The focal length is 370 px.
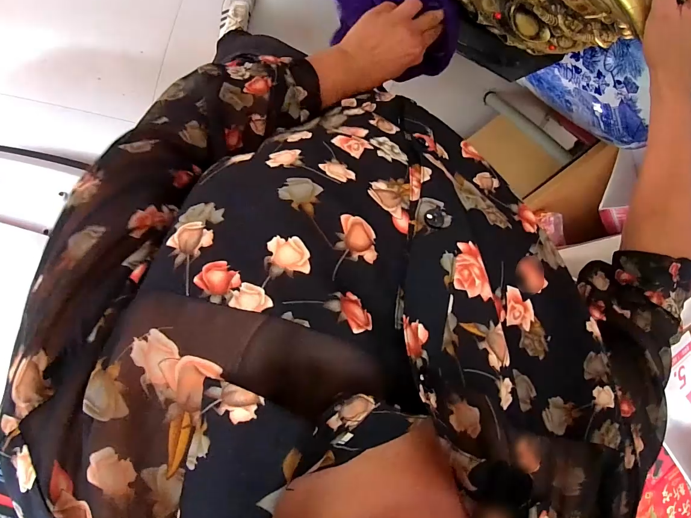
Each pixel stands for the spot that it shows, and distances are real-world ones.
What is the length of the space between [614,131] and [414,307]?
25.22 inches

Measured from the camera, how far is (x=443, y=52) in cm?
38.3

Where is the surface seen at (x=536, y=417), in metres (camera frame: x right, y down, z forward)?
(0.106, 0.090, 0.174)

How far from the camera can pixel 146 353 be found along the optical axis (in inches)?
5.03

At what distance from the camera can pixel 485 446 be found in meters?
0.151

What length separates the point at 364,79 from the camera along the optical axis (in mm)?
366

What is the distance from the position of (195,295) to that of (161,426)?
57 millimetres

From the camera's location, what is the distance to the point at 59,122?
1088 mm

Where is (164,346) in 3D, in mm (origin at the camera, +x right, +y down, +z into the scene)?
(-71, 36, 133)

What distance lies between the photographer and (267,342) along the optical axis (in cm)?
14.8

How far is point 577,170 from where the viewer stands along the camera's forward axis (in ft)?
2.784

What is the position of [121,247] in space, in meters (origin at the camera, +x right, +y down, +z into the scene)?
(-0.113, -0.003, 0.163)

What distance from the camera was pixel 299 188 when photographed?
0.599 ft

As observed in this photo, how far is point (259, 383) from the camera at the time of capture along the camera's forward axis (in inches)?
5.60
